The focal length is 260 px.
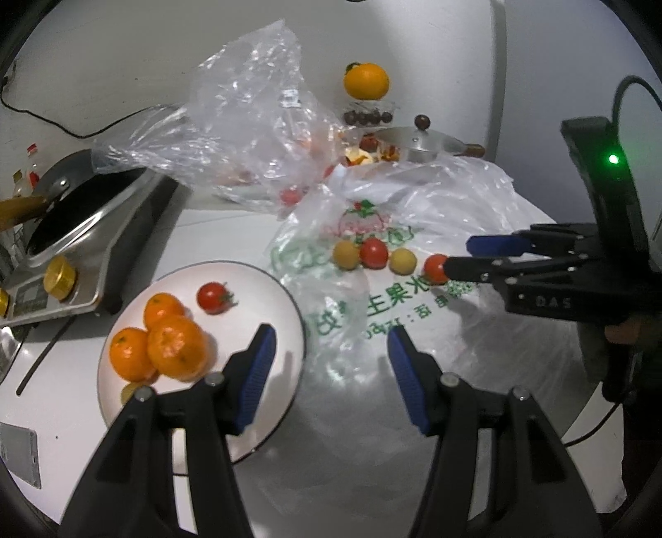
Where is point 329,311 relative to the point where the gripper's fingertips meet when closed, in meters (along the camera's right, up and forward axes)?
(0.001, -0.002, 0.075)

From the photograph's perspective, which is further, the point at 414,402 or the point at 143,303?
the point at 143,303

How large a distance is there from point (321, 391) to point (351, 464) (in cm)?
5.4

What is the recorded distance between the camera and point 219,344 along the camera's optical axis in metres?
0.18

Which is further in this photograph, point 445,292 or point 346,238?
point 346,238

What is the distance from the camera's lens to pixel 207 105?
0.22 meters

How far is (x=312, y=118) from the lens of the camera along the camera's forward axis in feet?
1.02

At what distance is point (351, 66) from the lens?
1.416ft

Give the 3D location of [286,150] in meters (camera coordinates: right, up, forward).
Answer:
(-0.053, 0.147, 0.292)

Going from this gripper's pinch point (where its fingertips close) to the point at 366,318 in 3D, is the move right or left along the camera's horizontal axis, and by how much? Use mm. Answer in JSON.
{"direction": "right", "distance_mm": 30}

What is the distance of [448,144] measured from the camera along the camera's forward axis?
1.202ft

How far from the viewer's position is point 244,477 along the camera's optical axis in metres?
0.11

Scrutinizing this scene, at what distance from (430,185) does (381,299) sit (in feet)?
0.47

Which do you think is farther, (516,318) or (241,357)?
(516,318)

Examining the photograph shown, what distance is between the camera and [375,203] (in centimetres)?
25.3

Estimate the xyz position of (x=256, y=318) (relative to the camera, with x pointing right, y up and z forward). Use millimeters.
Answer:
(-58, -41, 194)

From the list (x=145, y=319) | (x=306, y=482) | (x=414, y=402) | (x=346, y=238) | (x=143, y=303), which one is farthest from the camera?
(x=346, y=238)

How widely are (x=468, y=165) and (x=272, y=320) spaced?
0.920ft

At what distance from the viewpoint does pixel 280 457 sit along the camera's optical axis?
11.9 centimetres

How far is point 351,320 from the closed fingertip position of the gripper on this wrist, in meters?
0.07

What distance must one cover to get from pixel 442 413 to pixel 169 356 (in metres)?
0.15

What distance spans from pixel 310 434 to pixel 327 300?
11.2 cm

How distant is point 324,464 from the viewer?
0.12m

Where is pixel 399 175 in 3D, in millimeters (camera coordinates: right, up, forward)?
(74, 98, 251)

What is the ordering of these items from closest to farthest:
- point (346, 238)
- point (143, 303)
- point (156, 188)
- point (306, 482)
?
point (306, 482), point (143, 303), point (346, 238), point (156, 188)

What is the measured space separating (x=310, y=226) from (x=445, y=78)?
705 millimetres

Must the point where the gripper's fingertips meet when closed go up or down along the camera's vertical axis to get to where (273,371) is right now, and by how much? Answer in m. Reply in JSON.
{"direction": "down", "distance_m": 0.036}
